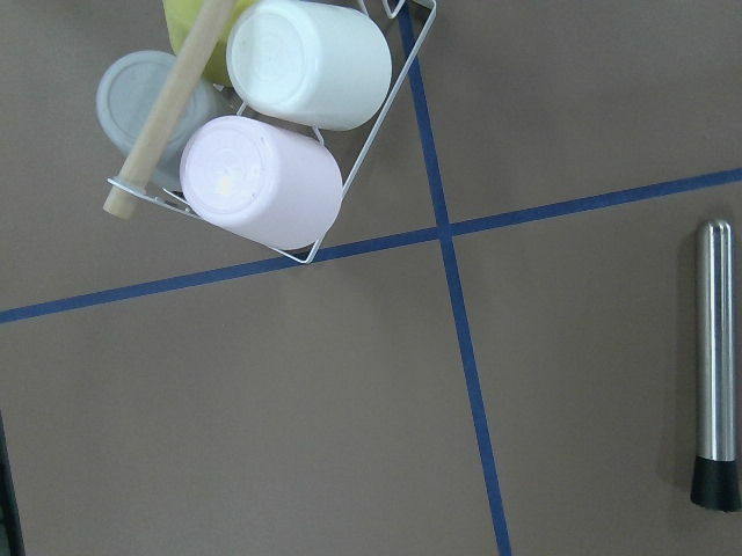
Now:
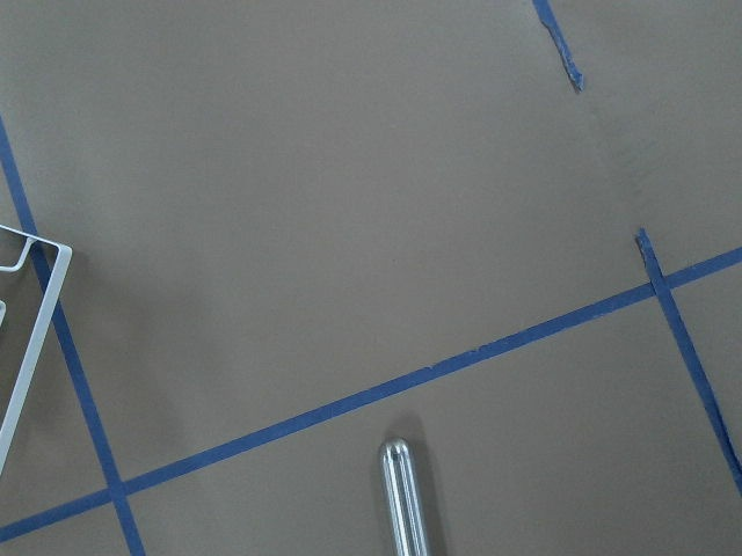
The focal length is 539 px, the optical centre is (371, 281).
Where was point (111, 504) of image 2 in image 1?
[437, 241]
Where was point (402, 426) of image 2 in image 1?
[718, 213]
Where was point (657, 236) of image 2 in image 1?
out of view
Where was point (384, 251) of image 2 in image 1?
[727, 57]
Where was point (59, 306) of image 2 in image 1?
[417, 59]
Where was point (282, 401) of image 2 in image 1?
[608, 175]
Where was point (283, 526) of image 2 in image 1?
[590, 284]
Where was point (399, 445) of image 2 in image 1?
[722, 223]
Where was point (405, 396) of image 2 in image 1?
[723, 189]
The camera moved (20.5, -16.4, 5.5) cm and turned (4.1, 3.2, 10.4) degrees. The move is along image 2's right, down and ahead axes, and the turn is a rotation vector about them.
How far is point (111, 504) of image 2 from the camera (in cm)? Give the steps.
Same point in image 1: (437, 241)
Lens distortion: small
With the camera's turn undone = (437, 241) rotated by (-4.1, -3.2, -10.4) degrees = (402, 271)
Shift in x = 402 - 111 = 291 px
Pixels from centre = 402 - 371 = 31 px
Depth = (focal length * move right - pixels from centre * move ahead) / shift = (539 * 20.5 - 31 * 5.5) / 291 = (11049.5 - 170.5) / 291 = 10879 / 291 = 37.4 cm
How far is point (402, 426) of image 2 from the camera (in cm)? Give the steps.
Same point in image 1: (718, 213)
Lens distortion: small
With the camera's turn undone = (718, 213) rotated by (-4.1, -3.2, -10.4) degrees = (660, 197)
Shift in x = 660 - 402 = 258 px
Pixels from centre = 660 - 371 = 289 px
Depth = (focal length * move right - pixels from centre * move ahead) / shift = (539 * 20.5 - 289 * 5.5) / 258 = (11049.5 - 1589.5) / 258 = 9460 / 258 = 36.7 cm
